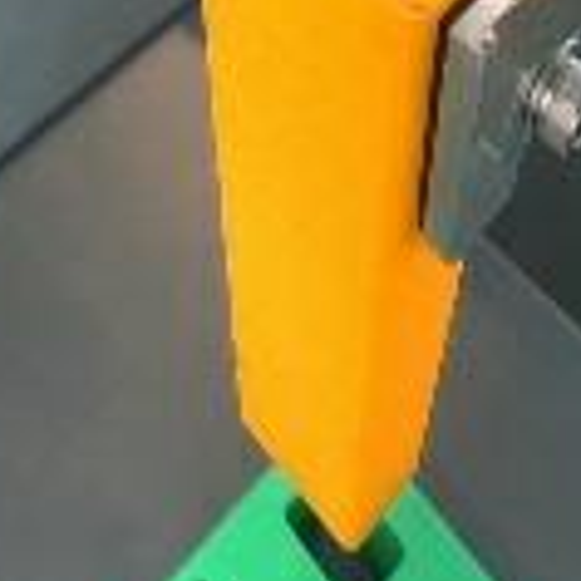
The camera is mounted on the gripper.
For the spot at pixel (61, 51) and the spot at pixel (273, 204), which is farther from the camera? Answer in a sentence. It's the spot at pixel (61, 51).
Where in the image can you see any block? (322, 174)
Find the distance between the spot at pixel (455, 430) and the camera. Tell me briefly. Roughly 44 cm from the viewpoint.
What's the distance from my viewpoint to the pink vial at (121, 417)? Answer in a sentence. I can't see the pink vial here.
